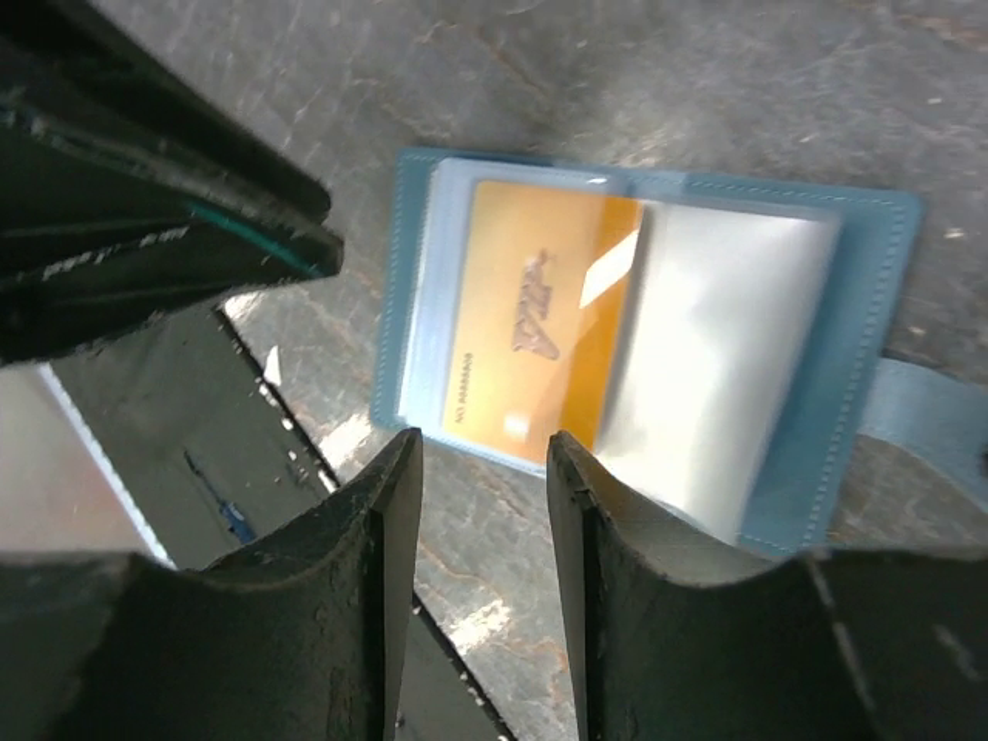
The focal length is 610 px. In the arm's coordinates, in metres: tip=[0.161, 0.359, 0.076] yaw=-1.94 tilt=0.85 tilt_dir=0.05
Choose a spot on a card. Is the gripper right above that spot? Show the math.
Card: at (525, 332)
Where the gripper would land: (546, 409)
Error right in the picture: about -0.007 m
Error up in the picture: about 0.024 m
Picture right, in the arm's axes = (cos(yaw), sin(yaw)) = (cos(-1.94), sin(-1.94)) = (-0.361, -0.933)
Picture up, in the arm's axes = (-sin(yaw), cos(yaw)) = (0.933, -0.361)
Move = error right * picture right + error up * picture up = -0.007 * (-0.361, -0.933) + 0.024 * (0.933, -0.361) = (0.025, -0.002) m
Goal = tip + move = (0.161, 0.359) + (0.025, -0.002) = (0.186, 0.357) m
Length of the move = sqrt(0.025^2 + (-0.002)^2) = 0.025 m
Lined up (within 0.02 m)? 0.025 >= 0.02, so no
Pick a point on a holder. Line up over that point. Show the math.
Holder: at (865, 386)
Where the gripper would land: (546, 409)
Error right in the picture: about 0.089 m
Error up in the picture: about 0.010 m
Picture right, in the arm's axes = (cos(yaw), sin(yaw)) = (cos(-1.94), sin(-1.94)) = (-0.361, -0.933)
Picture up, in the arm's axes = (-sin(yaw), cos(yaw)) = (0.933, -0.361)
Move = error right * picture right + error up * picture up = 0.089 * (-0.361, -0.933) + 0.010 * (0.933, -0.361) = (-0.023, -0.087) m
Goal = tip + move = (0.161, 0.359) + (-0.023, -0.087) = (0.138, 0.272) m
Length of the move = sqrt((-0.023)^2 + (-0.087)^2) = 0.090 m
Already lined up (within 0.02 m)? 0.090 >= 0.02, so no
